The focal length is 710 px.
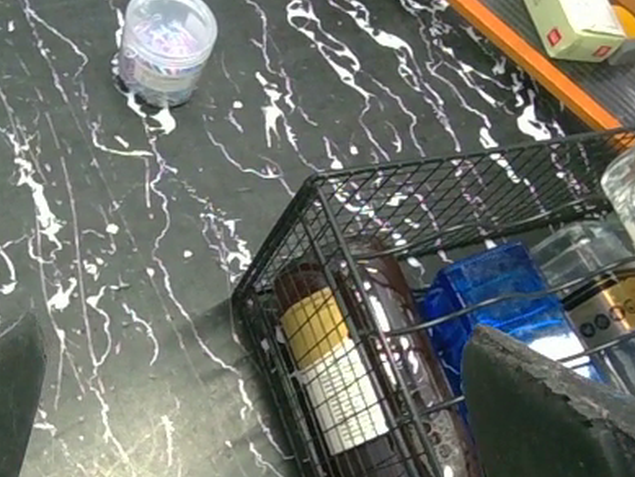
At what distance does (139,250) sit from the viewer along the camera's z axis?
0.428 meters

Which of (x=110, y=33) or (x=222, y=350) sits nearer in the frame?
(x=222, y=350)

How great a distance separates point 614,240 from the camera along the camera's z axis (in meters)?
0.475

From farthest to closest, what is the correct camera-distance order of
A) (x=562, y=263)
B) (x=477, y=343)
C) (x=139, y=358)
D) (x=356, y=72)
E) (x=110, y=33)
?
(x=356, y=72)
(x=110, y=33)
(x=562, y=263)
(x=139, y=358)
(x=477, y=343)

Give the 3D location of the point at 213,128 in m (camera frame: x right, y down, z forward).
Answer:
(-0.073, -0.077, 0.488)

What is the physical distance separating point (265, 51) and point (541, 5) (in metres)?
0.256

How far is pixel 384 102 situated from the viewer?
0.556 m

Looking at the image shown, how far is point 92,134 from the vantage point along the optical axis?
451mm

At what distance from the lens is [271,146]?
0.499 metres

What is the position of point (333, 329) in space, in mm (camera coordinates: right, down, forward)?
(8, 47, 369)

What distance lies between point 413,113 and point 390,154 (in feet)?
0.159

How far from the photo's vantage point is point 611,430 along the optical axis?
0.297 ft

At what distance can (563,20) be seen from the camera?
604 mm

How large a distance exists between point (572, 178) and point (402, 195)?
161 mm

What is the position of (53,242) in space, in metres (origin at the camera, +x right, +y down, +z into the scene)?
(-0.158, 0.002, 0.410)

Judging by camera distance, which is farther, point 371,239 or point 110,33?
point 110,33

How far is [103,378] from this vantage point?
1.266 feet

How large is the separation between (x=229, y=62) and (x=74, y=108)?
12.2 cm

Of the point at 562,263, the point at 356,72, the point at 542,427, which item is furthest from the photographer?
the point at 356,72

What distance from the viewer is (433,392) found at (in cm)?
37.6

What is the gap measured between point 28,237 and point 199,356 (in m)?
0.124

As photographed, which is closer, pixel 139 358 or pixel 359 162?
pixel 139 358

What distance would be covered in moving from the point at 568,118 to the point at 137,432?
448 millimetres
